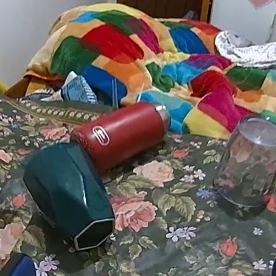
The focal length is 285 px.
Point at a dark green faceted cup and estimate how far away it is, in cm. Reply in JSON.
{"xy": [70, 197], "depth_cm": 23.7}
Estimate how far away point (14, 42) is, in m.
1.416
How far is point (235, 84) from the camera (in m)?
0.771
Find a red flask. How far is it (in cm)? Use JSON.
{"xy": [121, 137], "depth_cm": 32.2}
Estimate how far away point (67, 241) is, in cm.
24.8
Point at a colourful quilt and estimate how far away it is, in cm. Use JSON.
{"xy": [177, 63], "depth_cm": 85.9}
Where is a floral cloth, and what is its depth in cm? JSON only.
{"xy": [154, 262], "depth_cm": 25.9}
